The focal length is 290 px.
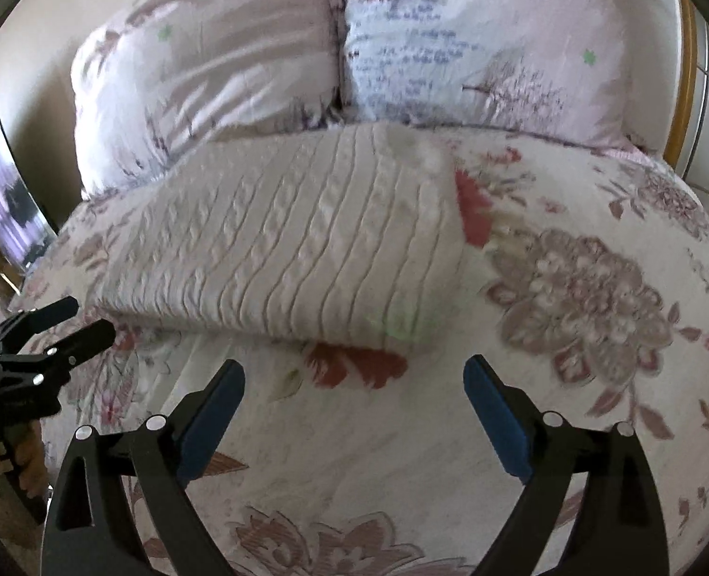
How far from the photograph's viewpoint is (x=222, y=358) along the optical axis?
6.04 inches

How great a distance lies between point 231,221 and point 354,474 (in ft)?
0.504

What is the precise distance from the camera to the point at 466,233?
0.628 ft

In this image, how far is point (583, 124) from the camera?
0.773 ft

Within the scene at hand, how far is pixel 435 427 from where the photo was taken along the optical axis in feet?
0.379

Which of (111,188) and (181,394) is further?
(111,188)

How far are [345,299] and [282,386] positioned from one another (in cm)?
6.1

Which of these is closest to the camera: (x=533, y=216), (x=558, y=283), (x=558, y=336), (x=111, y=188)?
(x=558, y=336)

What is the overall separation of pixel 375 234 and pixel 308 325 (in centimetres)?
5.5

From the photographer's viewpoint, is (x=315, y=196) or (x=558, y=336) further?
(x=315, y=196)

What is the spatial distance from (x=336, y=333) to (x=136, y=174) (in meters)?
0.458

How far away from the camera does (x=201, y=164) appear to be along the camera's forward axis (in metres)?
0.209

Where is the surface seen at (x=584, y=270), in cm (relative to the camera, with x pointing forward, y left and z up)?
(15.5, -15.8, 1.1)

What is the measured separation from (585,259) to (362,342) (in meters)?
0.173

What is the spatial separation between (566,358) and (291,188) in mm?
189

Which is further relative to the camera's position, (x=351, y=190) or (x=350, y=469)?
(x=351, y=190)

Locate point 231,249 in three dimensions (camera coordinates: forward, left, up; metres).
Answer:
(0.152, 0.069, 0.021)

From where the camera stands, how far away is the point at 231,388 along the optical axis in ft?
0.303

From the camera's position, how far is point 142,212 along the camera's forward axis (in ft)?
0.607

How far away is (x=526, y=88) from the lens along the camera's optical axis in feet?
0.758

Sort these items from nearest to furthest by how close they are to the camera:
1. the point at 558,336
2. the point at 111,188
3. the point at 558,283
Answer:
the point at 558,336
the point at 558,283
the point at 111,188

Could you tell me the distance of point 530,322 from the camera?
0.460 ft

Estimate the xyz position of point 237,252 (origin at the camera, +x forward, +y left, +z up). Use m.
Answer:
(0.149, 0.064, 0.019)
